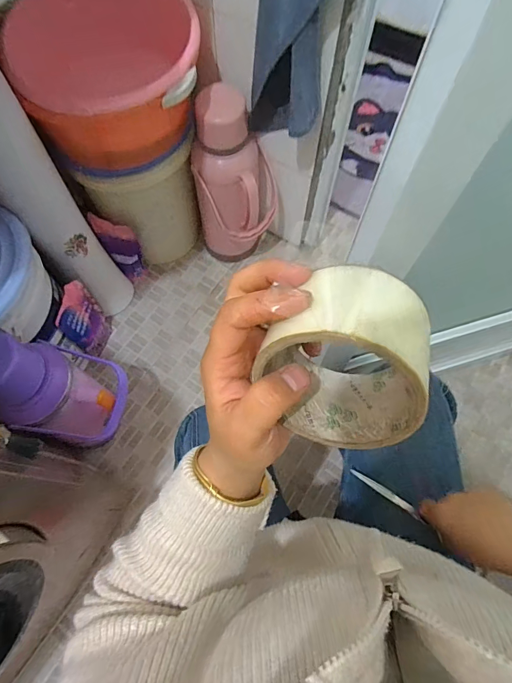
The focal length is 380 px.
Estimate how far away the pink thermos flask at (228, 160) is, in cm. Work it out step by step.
Opposite edges: (216, 83), (248, 257)
True size ≈ 41.2 cm
Apparent size = sqrt((248 - 216)^2 + (257 - 83)^2) = 177 px
Depth = focal length * true size / apparent size = 380 * 41.2 / 177 = 88.5 cm
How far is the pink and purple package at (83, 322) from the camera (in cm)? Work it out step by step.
Opposite edges: (63, 287), (106, 343)
True size ≈ 17.1 cm
Apparent size = sqrt((106 - 63)^2 + (343 - 287)^2) = 71 px
Depth = focal length * true size / apparent size = 380 * 17.1 / 71 = 91.5 cm
